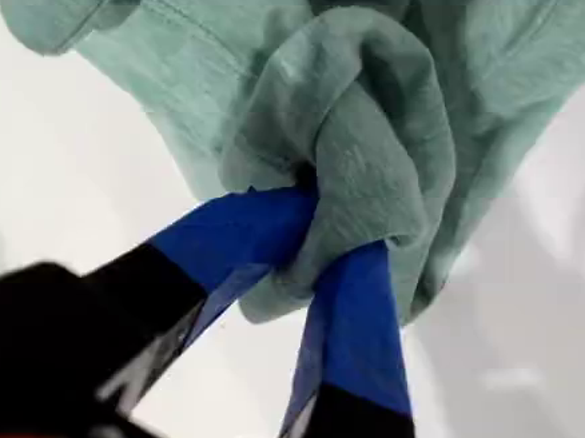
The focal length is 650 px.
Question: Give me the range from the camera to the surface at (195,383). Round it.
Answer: Approximately 12 in.

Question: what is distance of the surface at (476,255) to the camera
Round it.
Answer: Approximately 8 in.

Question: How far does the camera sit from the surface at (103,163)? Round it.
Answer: Approximately 11 in.

